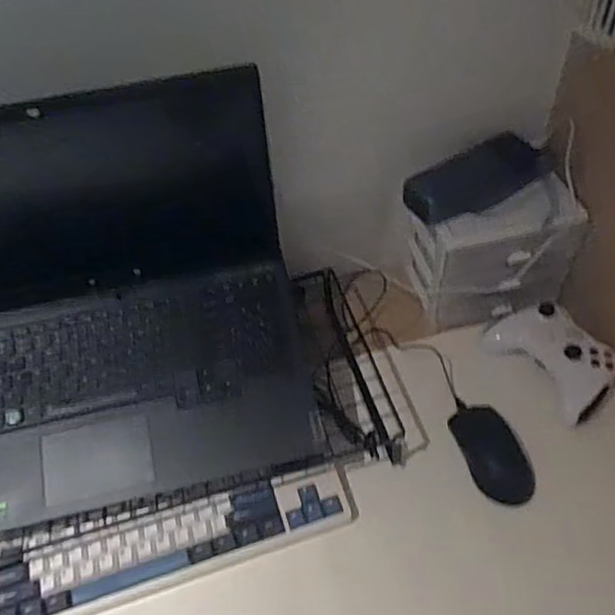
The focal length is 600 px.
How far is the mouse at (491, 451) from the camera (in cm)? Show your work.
Opposite edges: (458, 399), (514, 505)
Physical size ≈ 13.0 cm
Apparent size = √((514 − 458)² + (505 − 399)²) = 120 px
Depth = focal length × physical size ÷ apparent size = 600 × 13.0 ÷ 120 = 65.0 cm
